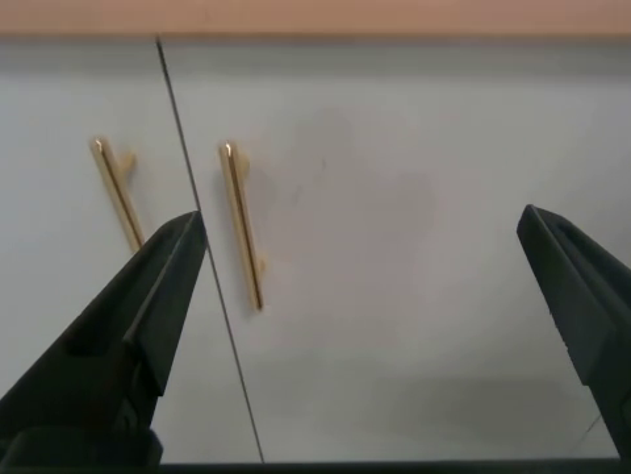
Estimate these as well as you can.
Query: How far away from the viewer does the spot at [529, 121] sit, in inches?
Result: approx. 9.8 inches
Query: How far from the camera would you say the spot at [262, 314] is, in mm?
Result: approx. 390 millimeters
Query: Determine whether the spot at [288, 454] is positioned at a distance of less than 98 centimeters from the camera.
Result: yes
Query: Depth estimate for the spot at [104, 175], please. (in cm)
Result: approx. 27.5 centimeters
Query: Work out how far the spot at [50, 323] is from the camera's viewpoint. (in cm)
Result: approx. 41.5 centimeters
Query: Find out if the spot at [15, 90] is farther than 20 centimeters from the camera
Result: yes
